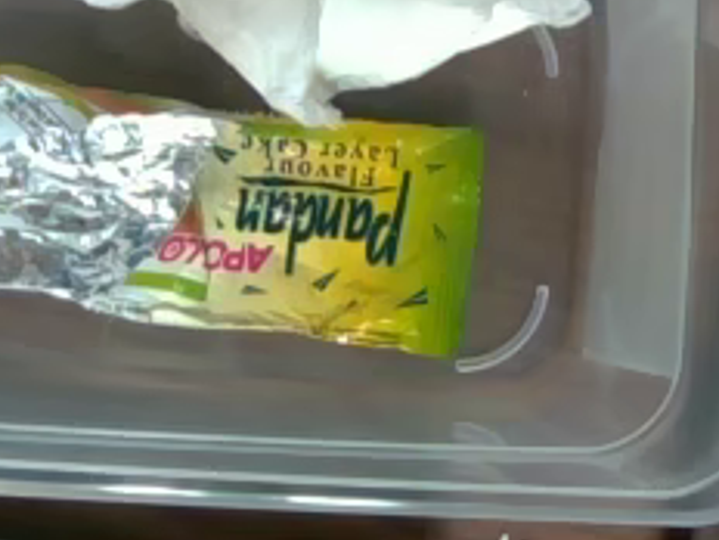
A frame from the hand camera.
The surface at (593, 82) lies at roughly 265 mm from the camera.
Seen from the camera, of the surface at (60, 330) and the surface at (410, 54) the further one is the surface at (60, 330).
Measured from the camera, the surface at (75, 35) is 255 mm away.
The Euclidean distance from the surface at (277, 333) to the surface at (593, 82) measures 106 mm.
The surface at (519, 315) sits 263 mm from the camera.
